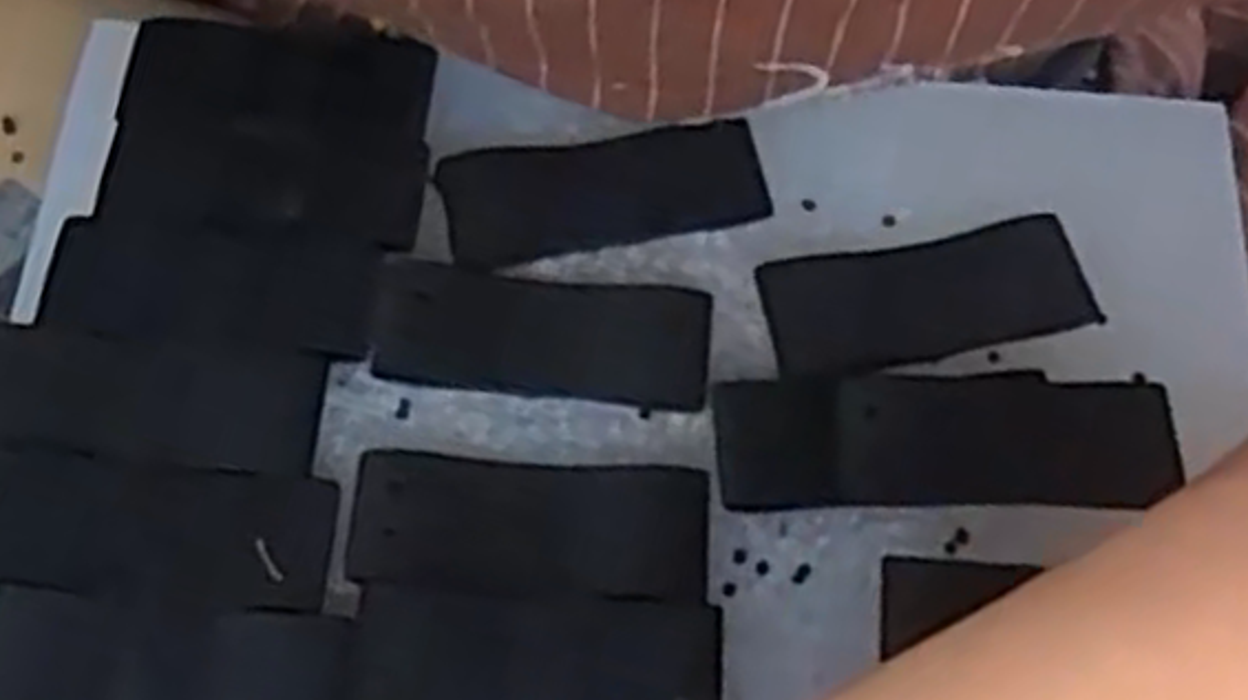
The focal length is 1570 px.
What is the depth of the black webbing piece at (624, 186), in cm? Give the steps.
Edge pixels: (443, 216), (760, 160)
True size ≈ 6.8 cm
Size in the image = √((760 - 443)² + (216 - 160)²) = 322 px
Distance = focal length · true size / size in the image = 1570 · 6.8 / 322 = 33.2 cm
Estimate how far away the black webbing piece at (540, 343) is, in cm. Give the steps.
Edge pixels: (372, 319), (708, 354)
True size ≈ 6.8 cm
Size in the image = √((708 - 372)² + (354 - 319)²) = 338 px
Distance = focal length · true size / size in the image = 1570 · 6.8 / 338 = 31.6 cm
